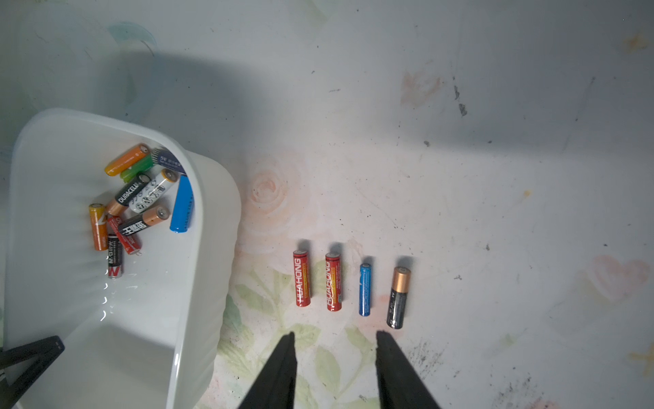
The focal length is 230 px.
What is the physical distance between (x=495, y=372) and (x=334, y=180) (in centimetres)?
21.1

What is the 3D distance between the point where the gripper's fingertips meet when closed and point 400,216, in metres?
0.13

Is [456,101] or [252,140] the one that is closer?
[456,101]

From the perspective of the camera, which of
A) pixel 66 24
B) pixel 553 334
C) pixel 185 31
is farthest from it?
pixel 66 24

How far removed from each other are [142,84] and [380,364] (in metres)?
0.30

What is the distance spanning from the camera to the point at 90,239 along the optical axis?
0.23 m

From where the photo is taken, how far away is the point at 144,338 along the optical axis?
25.0 cm

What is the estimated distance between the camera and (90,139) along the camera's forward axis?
185 mm

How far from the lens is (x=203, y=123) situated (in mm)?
217

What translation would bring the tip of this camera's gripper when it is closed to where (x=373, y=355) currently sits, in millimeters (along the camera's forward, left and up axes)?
(125, -44, -80)

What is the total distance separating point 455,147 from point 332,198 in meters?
0.10

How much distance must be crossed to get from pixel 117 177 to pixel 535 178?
364 mm

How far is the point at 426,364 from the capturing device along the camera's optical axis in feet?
0.69

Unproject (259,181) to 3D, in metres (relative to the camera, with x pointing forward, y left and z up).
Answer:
(0.214, 0.064, 0.024)

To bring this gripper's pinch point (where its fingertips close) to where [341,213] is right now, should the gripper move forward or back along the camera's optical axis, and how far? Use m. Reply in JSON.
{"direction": "forward", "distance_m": 0.109}

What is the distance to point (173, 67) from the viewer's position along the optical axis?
21.4 centimetres

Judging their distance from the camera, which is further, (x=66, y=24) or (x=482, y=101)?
(x=66, y=24)

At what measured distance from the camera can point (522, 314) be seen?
0.620 feet

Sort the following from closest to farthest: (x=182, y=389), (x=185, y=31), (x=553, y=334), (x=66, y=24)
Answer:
(x=182, y=389) < (x=553, y=334) < (x=185, y=31) < (x=66, y=24)

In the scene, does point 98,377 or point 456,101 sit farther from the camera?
point 98,377

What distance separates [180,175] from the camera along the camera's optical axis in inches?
8.42

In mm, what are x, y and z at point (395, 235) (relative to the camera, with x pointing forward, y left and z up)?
(198, -59, -21)

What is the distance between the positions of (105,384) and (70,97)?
0.906ft

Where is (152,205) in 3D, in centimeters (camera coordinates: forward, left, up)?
(22.5, 17.2, 0.4)

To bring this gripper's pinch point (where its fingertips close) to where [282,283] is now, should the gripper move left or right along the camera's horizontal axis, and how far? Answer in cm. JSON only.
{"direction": "left", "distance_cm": 4.5}

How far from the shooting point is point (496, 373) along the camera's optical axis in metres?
0.20

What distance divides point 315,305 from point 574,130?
0.24 meters
